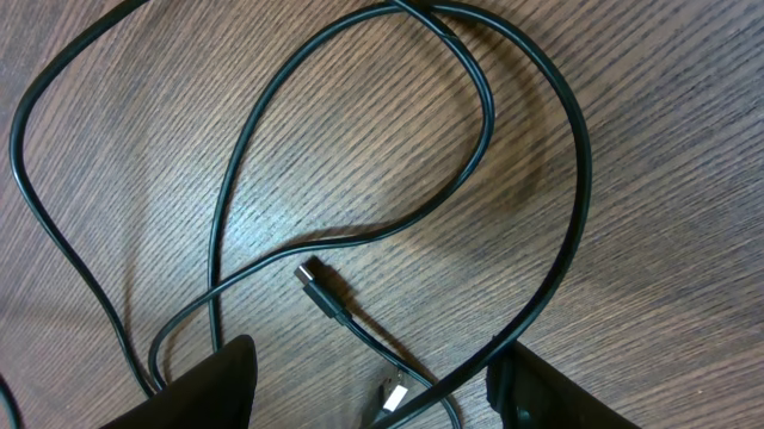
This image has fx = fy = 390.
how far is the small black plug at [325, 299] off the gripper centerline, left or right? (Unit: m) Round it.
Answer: left: 0.02 m
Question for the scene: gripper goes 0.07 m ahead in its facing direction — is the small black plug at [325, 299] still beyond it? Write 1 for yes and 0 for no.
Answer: 0
